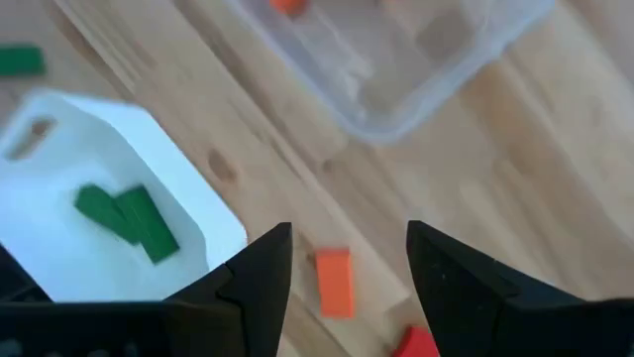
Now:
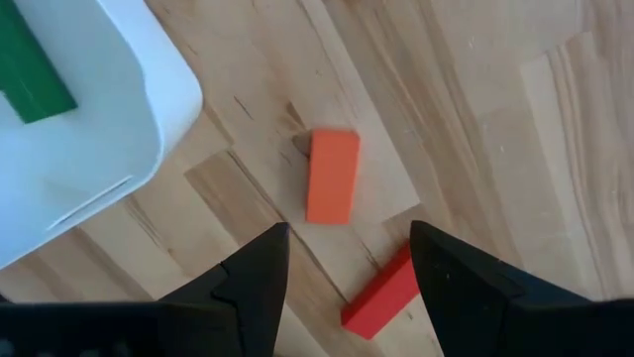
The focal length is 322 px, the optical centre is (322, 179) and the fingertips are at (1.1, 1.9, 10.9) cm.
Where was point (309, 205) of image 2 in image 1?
[320, 302]
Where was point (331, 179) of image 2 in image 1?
[333, 283]
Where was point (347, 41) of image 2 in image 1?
[330, 191]
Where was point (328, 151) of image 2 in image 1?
[329, 262]
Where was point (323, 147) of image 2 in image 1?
[325, 260]
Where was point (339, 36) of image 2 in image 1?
[324, 189]
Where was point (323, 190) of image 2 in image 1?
[328, 291]
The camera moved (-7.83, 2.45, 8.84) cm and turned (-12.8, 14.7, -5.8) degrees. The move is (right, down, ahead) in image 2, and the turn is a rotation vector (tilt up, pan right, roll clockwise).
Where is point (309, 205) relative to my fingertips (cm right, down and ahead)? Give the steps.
In image 1: (320, 302)
Lens distortion: small
Corrected for the turn = (320, 302) rotated by (12.8, -14.7, 5.8) degrees = (229, 223)
Parallax in x = 229 − 309 = -80 px
Pixels from centre = 229 − 322 = -93 px
Depth = (focal length × move right − pixels from centre × move ahead) / parallax = (322 × (-7.83) − (-93) × 8.84) / (-80) = (-2521.26 − (-822.12)) / (-80) = -1699.14 / (-80) = 21.2 cm
Right of the camera = (x − centre x) × depth / focal length = (309 − 322) × 21.2 / 322 = -0.9 cm
Down from the camera = (y − centre y) × depth / focal length = (205 − 179) × 21.2 / 322 = 1.7 cm
From the fingertips = (right, down, depth) − fingertips = (-0.9, 1.7, 21.2) − (1.1, 1.9, 10.9) = (-2.0, -0.2, 10.3) cm
If I closed now, would that point be between the fingertips? no
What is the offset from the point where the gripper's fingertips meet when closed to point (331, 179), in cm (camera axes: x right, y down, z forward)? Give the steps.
In image 1: (333, 283)
Lens distortion: small
Corrected for the turn = (333, 283) rotated by (12.8, -14.7, 5.8) degrees = (243, 206)
Parallax in x = 243 − 331 = -88 px
Pixels from centre = 243 − 322 = -79 px
Depth = (focal length × move right − pixels from centre × move ahead) / parallax = (322 × (-7.83) − (-79) × 8.84) / (-88) = (-2521.26 − (-698.36)) / (-88) = -1822.9 / (-88) = 20.7 cm
Right of the camera = (x − centre x) × depth / focal length = (331 − 322) × 20.7 / 322 = 0.6 cm
Down from the camera = (y − centre y) × depth / focal length = (179 − 179) × 20.7 / 322 = 0.0 cm
From the fingertips = (right, down, depth) − fingertips = (0.6, 0.0, 20.7) − (1.1, 1.9, 10.9) = (-0.5, -1.9, 9.8) cm
If I closed now, would that point be between the fingertips? no
